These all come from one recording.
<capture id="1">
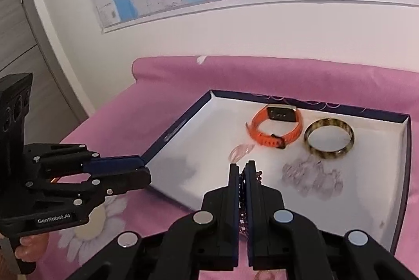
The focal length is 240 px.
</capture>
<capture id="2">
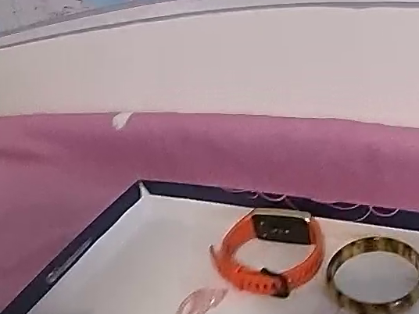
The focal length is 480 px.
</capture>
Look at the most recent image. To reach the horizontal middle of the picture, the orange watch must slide left.
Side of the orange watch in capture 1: right.
